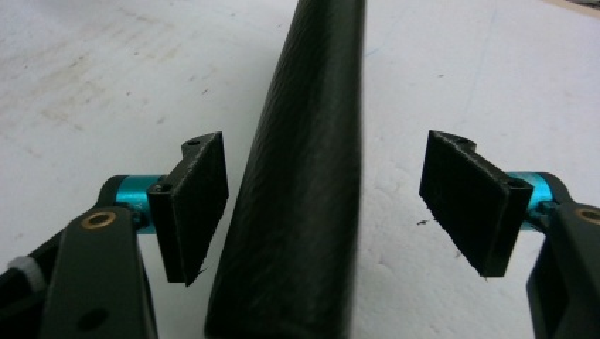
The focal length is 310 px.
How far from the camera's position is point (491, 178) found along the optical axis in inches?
3.02

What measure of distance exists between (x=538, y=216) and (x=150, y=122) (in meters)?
0.175

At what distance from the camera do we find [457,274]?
0.135 meters

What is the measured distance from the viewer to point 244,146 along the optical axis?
165mm

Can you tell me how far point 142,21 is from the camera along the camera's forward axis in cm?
22.3

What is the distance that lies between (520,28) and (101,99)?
0.318m

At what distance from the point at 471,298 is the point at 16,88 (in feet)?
0.862

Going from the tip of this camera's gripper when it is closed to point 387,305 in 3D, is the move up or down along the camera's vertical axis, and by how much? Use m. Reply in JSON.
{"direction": "down", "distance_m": 0.050}

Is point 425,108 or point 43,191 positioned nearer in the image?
point 43,191

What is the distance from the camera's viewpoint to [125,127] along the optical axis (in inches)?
6.56

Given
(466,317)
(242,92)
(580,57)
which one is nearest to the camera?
(466,317)

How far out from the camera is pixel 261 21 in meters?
0.233

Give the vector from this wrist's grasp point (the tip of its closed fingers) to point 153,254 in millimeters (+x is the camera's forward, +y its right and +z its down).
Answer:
(10, -67, 28)

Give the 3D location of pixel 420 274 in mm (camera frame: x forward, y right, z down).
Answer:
(134, 53, 46)

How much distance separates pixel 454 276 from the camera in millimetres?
135

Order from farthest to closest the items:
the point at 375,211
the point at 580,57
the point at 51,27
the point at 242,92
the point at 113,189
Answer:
the point at 580,57, the point at 51,27, the point at 242,92, the point at 375,211, the point at 113,189

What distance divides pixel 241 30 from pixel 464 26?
7.15 inches

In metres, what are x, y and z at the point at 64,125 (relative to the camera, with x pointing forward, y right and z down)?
(0.165, -0.127, -0.024)

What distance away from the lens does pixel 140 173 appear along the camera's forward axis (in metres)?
0.151

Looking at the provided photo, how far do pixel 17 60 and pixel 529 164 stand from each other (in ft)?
1.027

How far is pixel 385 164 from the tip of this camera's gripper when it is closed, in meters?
0.066

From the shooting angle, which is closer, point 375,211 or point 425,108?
point 375,211

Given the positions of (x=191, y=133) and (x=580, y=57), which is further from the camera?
(x=580, y=57)

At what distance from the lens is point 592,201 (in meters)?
0.162

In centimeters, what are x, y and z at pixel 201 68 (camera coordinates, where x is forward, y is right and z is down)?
(19.8, -6.3, -6.5)

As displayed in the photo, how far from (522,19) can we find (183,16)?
0.929ft

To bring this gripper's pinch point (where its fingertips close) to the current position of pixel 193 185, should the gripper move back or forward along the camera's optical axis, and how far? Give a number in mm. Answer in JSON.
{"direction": "back", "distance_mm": 30}
